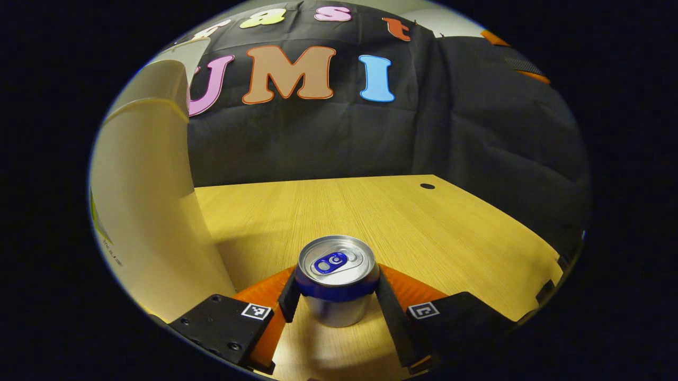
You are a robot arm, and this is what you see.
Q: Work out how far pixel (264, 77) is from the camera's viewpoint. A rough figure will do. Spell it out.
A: Forty-two centimetres
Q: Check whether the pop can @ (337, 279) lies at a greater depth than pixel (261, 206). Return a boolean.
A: False
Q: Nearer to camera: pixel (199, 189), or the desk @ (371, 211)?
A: The desk @ (371, 211)
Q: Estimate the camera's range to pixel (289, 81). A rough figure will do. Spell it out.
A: Forty-six centimetres
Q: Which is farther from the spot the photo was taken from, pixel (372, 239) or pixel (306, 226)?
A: Pixel (306, 226)
